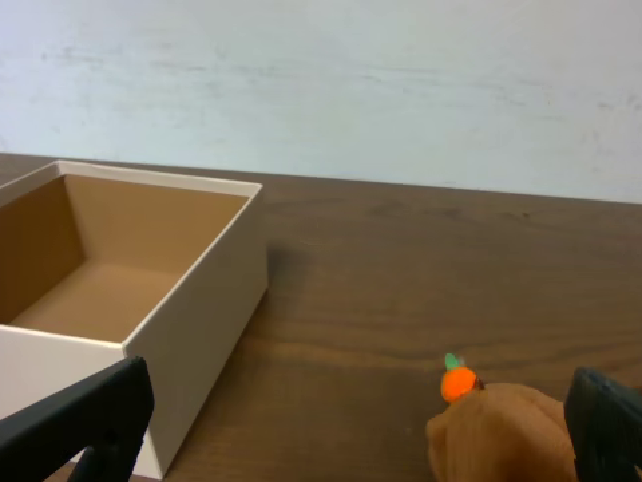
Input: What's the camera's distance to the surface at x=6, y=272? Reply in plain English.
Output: 349mm from the camera.
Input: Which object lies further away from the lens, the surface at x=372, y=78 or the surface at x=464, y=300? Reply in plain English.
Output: That's the surface at x=372, y=78.
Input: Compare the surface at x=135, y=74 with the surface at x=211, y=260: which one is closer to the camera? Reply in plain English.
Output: The surface at x=211, y=260, by the look of it.
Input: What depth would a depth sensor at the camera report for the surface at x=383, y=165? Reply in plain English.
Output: I'd estimate 594mm.
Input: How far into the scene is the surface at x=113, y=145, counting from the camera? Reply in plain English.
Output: It's roughly 638mm from the lens.
